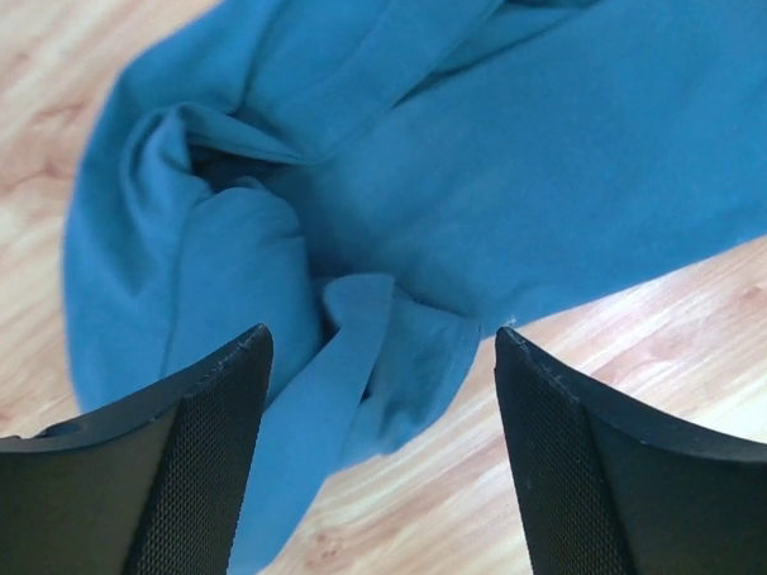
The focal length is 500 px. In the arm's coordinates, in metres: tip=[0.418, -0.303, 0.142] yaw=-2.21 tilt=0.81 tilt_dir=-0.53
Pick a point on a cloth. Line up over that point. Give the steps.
Cloth: pixel (384, 164)
Going straight down, the gripper lands at: (403, 308)
Offset right in the image ~ -0.013 m
Offset up in the image ~ 0.071 m
Image right, in the arm's axes = (cos(yaw), sin(yaw)) = (cos(-2.21), sin(-2.21)) = (-0.597, -0.803)
Image up, in the arm's axes = (-sin(yaw), cos(yaw)) = (0.803, -0.597)
Move = offset right * image right + offset up * image up = -0.013 * (-0.597, -0.803) + 0.071 * (0.803, -0.597) = (0.065, -0.032) m
New position = tip + move = (0.418, -0.303) + (0.065, -0.032) = (0.483, -0.335) m
Length of the move = sqrt(0.065**2 + (-0.032)**2) = 0.072 m
Lined up already (within 0.02 m)? 0.072 >= 0.02, so no
